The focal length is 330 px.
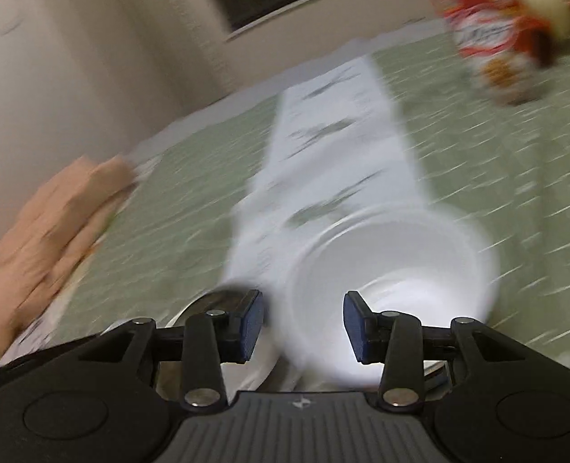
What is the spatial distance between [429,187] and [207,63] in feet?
7.049

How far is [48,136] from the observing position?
1313 millimetres

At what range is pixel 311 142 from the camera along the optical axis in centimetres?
66.9

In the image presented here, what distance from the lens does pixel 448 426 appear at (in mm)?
44

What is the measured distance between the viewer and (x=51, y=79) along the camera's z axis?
1332 millimetres

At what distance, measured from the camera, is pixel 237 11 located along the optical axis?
193.9 centimetres

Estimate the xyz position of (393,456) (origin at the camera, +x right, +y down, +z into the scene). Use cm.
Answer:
(1.6, 3.4, 4.0)

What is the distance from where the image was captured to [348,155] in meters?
0.556

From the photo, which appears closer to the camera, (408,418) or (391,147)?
(408,418)

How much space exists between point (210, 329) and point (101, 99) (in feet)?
6.669

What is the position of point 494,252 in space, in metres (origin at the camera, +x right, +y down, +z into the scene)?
(0.211, 0.023, 0.293)

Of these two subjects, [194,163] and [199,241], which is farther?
[194,163]

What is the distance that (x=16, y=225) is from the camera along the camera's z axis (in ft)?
2.887

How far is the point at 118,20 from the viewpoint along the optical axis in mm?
1790

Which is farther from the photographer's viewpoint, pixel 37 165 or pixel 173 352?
pixel 37 165

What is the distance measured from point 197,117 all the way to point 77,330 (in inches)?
43.69

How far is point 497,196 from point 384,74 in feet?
1.832

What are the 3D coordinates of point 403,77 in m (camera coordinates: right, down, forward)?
(0.278, -0.363, 0.703)

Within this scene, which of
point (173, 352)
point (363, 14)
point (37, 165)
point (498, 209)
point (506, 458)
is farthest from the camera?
point (363, 14)

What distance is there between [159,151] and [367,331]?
53.32 inches

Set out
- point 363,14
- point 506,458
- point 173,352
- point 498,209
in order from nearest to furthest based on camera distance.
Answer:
1. point 506,458
2. point 173,352
3. point 498,209
4. point 363,14

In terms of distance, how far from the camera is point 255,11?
75.90 inches

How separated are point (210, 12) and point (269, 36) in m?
0.462
